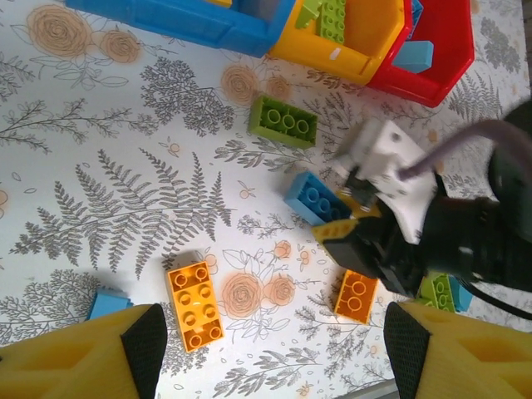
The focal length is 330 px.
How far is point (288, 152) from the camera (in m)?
0.327
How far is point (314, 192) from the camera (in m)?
0.305
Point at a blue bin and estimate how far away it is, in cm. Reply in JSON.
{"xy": [248, 28], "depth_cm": 25.3}
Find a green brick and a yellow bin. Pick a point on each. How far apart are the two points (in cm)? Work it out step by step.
Green brick: at (278, 120), depth ~ 29.8 cm
Yellow bin: at (374, 22), depth ~ 33.7 cm
Difference across the image ~ 15.3 cm
Depth difference = 33.7 - 29.8 = 3.9 cm
Straight-line distance = sqrt(difference across the image**2 + depth difference**2) = sqrt(15.3**2 + 3.9**2) = 15.8 cm
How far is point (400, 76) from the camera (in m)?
0.357
